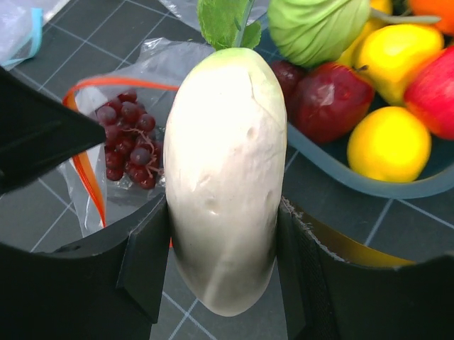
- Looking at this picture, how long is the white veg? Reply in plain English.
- It's 0.123 meters long.
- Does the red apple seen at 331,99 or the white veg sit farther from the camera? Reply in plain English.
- The red apple, by depth.
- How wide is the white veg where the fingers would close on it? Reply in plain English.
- Roughly 0.050 meters.
